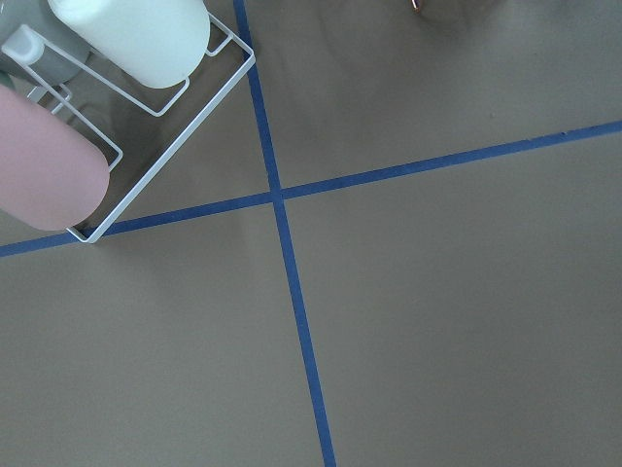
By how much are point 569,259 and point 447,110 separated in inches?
6.77

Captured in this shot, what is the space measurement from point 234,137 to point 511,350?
0.313m

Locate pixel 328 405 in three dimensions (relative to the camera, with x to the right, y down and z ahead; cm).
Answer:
(1.5, 14.8, 39.7)

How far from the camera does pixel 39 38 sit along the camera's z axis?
0.274m

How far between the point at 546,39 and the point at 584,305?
0.246m

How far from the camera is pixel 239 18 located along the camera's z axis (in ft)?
1.395

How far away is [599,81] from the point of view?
415 millimetres

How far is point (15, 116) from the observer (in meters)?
0.278

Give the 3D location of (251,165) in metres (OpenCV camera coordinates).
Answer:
(-0.055, -0.064, 0.414)

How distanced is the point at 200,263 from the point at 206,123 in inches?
5.09

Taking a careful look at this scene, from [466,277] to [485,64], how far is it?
0.197 meters

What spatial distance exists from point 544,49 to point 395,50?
0.139 metres

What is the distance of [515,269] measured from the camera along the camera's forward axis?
40.3 centimetres

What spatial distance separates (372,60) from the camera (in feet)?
1.378

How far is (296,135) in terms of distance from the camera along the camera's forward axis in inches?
16.38

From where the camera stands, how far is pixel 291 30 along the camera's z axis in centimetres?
42.4

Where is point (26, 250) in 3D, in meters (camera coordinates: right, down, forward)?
(-0.260, 0.013, 0.412)

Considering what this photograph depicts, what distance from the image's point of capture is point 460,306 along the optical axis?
1.316 ft
